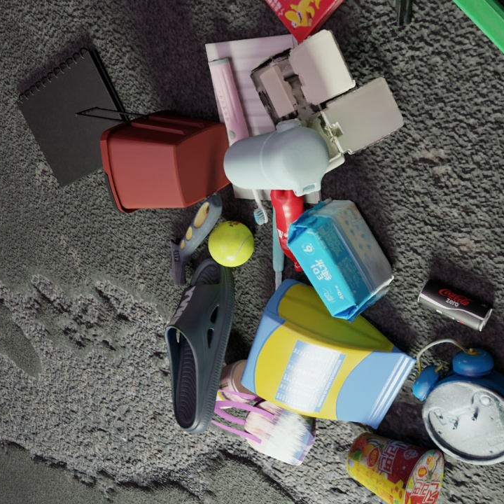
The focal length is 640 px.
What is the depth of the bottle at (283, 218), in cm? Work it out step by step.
Edge pixels: (285, 190), (298, 271)
Real size ≈ 10.8 cm
Size in the image = √((298 − 285)² + (271 − 190)²) = 82 px
Depth = focal length × real size / size in the image = 640 × 10.8 / 82 = 84.3 cm
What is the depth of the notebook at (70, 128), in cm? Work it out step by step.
Edge pixels: (50, 72), (101, 168)
Real size ≈ 17.7 cm
Size in the image = √((101 − 50)² + (168 − 72)²) = 109 px
Depth = focal length × real size / size in the image = 640 × 17.7 / 109 = 103.9 cm
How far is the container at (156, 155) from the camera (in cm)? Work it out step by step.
Edge pixels: (99, 143), (228, 143)
Real size ≈ 17.7 cm
Size in the image = 228 − 99 = 129 px
Depth = focal length × real size / size in the image = 640 × 17.7 / 129 = 87.8 cm
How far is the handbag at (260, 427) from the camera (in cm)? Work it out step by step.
Edge pixels: (215, 406), (311, 447)
Real size ≈ 16.1 cm
Size in the image = √((311 − 215)² + (447 − 406)²) = 104 px
Depth = focal length × real size / size in the image = 640 × 16.1 / 104 = 99.1 cm
